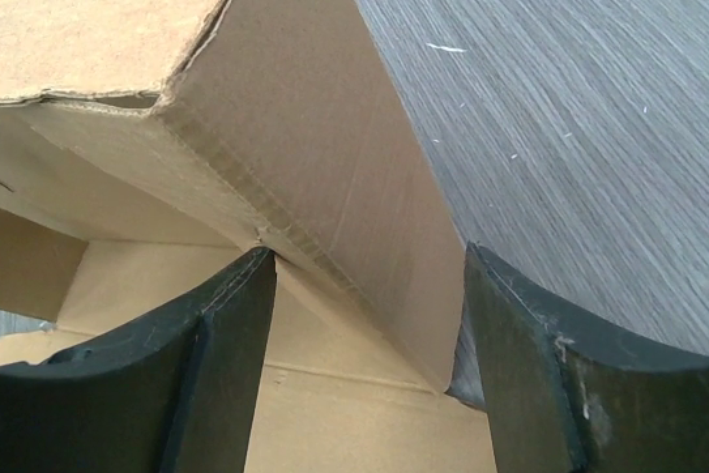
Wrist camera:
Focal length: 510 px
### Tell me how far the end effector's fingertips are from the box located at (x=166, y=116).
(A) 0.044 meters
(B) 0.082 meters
B

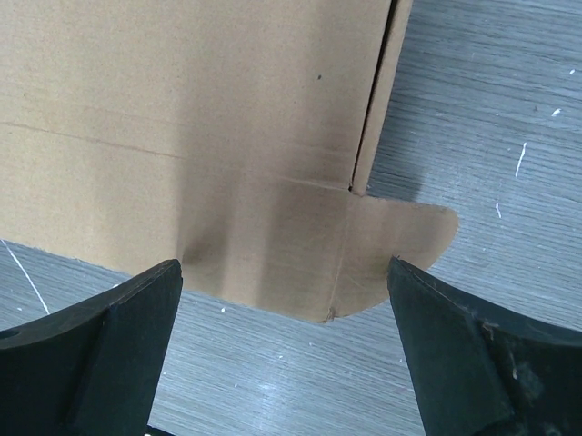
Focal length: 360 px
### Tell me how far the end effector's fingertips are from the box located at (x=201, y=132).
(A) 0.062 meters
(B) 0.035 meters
A

